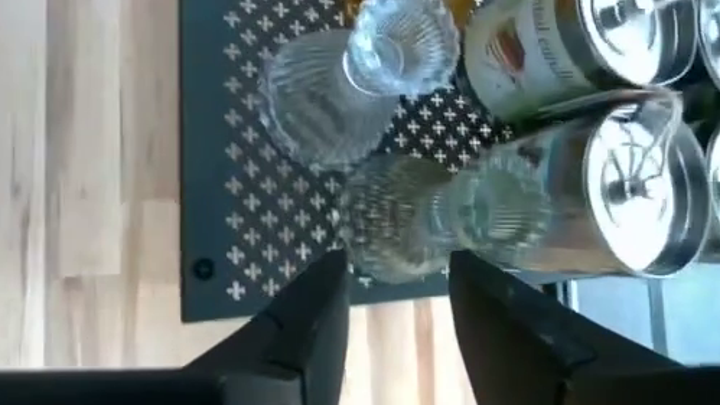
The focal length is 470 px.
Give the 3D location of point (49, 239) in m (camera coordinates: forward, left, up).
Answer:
(0.302, 0.200, -0.024)

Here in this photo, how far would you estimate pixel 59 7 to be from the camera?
31.0 cm

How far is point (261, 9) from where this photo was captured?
0.225 meters

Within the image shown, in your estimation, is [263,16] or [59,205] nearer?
[263,16]

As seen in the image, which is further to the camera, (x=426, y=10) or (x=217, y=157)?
(x=217, y=157)

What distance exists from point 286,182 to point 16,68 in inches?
8.50

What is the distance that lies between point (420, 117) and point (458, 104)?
0.087ft

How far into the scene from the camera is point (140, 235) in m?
0.322

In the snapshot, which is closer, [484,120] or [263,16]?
[263,16]

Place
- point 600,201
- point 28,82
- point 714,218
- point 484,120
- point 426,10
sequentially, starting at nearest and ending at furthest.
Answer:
point 426,10 < point 600,201 < point 714,218 < point 484,120 < point 28,82

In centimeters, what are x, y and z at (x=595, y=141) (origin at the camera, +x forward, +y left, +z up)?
(18.3, -9.3, 2.4)

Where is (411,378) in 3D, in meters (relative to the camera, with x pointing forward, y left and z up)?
(0.393, -0.043, -0.146)

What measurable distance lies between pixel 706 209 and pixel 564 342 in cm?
18.6

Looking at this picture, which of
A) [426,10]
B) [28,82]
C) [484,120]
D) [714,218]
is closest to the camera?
[426,10]

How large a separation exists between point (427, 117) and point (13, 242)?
0.880 ft

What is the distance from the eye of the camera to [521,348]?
7.0 centimetres

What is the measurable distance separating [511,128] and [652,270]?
4.43 inches

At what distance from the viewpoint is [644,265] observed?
0.187 metres

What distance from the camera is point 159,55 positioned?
13.11 inches

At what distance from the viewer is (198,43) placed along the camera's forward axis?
213mm

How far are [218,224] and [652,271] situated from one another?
0.609 ft

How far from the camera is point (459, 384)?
1.346 feet

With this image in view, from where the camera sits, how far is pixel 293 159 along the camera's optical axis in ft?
0.745
